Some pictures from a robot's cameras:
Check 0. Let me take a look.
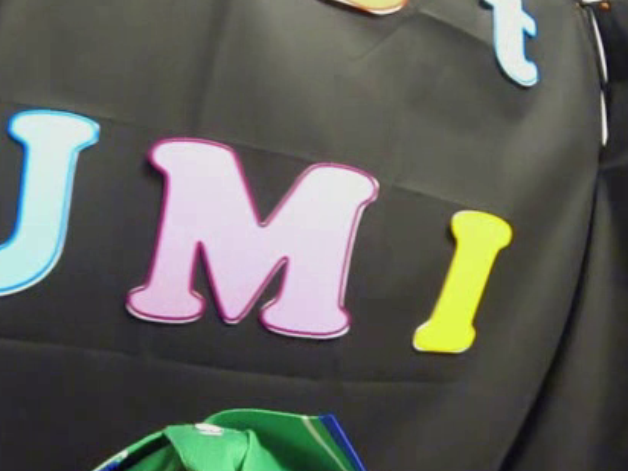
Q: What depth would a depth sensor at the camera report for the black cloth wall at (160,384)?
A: 69.5 cm
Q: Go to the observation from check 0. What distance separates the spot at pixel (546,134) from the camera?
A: 97.6 cm
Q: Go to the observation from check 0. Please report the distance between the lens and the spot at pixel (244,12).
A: 70.9 cm
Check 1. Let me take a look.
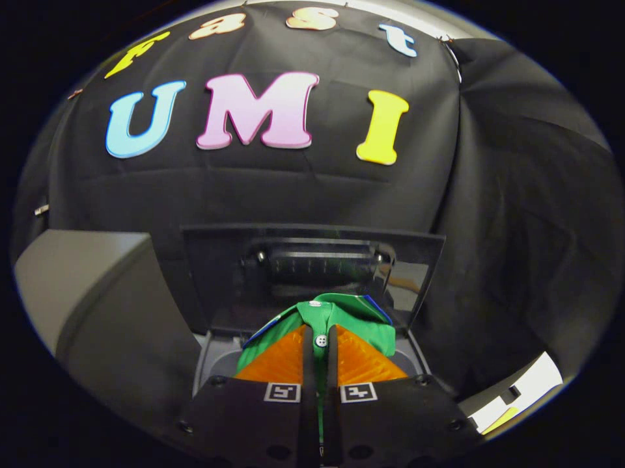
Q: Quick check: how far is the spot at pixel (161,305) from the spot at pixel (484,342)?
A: 99.8 cm
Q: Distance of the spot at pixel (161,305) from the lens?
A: 21.6 cm
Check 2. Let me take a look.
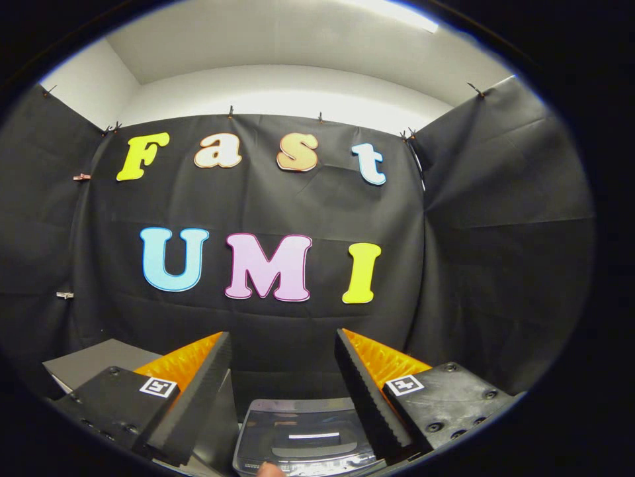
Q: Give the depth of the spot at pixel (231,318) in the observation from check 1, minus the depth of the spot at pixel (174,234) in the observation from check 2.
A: -46.3 cm
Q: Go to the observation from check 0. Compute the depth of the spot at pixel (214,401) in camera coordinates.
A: 72.9 cm
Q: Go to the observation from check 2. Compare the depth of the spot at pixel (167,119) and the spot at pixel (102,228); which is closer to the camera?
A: the spot at pixel (102,228)
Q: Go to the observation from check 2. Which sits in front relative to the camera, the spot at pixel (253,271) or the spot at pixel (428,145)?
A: the spot at pixel (253,271)
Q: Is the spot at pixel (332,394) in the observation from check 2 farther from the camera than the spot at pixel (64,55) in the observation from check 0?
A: yes
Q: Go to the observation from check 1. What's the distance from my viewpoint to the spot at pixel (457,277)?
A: 68.9 cm
